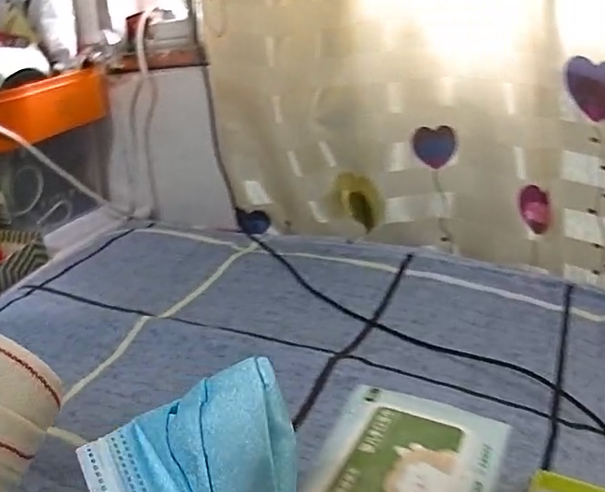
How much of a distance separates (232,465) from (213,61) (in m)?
0.558

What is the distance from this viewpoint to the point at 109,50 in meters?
0.718

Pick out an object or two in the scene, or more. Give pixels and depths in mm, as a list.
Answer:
- orange tray [26,111]: 630 mm
- folded blue face mask [219,485]: 103 mm
- heart-patterned curtain [569,98]: 511 mm

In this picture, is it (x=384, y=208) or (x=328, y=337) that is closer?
(x=328, y=337)

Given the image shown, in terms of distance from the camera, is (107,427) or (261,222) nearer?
(107,427)

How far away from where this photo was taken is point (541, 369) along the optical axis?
16.34 inches

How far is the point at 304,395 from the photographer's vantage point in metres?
0.384

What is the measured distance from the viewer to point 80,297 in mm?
529

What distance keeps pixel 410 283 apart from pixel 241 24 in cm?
30.4

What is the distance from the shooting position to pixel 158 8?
73.6 centimetres

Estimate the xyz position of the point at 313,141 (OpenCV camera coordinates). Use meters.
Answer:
(0.013, -0.113, 0.601)

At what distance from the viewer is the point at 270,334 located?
46.1 cm

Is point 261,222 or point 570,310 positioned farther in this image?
point 261,222

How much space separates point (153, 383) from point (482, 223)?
36.0 centimetres

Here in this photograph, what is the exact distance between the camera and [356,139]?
585 millimetres

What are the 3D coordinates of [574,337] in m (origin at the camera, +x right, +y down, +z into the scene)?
(0.236, 0.066, 0.448)

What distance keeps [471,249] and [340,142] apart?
17.4 cm

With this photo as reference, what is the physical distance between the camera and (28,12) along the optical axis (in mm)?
711
